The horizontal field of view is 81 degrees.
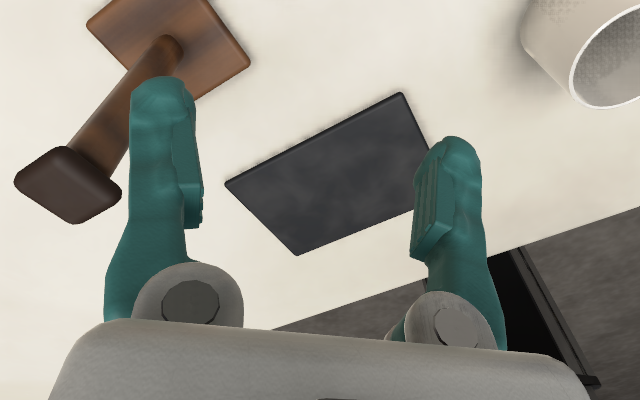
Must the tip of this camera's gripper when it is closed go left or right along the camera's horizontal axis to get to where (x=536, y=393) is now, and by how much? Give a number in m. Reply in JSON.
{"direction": "right", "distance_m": 0.032}

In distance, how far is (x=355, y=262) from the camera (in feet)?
1.615

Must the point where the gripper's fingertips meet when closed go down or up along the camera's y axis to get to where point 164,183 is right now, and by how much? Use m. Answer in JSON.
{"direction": "down", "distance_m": 0.017}

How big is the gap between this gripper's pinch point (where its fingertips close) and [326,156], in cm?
24.6

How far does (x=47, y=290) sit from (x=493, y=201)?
23.29 inches

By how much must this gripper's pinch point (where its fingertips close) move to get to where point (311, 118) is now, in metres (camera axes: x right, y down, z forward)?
(-0.006, -0.054, 0.225)

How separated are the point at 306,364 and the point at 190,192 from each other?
0.169 ft

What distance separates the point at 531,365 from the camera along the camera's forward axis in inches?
2.19

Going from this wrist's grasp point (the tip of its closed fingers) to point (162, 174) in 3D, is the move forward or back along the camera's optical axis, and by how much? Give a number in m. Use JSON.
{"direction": "back", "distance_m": 0.038}

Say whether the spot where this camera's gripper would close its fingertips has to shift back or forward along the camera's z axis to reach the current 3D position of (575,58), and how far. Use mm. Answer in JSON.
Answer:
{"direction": "forward", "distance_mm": 108}

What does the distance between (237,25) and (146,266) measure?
267 mm

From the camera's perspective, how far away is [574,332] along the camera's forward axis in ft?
7.807

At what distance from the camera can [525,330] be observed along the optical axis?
2.201ft

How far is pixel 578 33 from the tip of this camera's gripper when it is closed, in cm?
21.0

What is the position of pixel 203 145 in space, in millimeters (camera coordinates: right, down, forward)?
(-113, -53, 363)

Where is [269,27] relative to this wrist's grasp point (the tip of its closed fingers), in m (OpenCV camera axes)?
(-0.037, -0.113, 0.170)

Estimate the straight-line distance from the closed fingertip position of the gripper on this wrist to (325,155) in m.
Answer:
0.245

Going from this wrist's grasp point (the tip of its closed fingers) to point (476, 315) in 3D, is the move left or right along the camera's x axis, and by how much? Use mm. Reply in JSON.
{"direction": "right", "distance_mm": 34}

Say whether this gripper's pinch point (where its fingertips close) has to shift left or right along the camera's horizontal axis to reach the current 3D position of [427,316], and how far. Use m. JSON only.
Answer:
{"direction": "right", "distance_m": 0.023}

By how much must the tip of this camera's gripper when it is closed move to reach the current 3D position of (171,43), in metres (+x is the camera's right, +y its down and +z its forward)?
(-0.106, -0.093, 0.151)
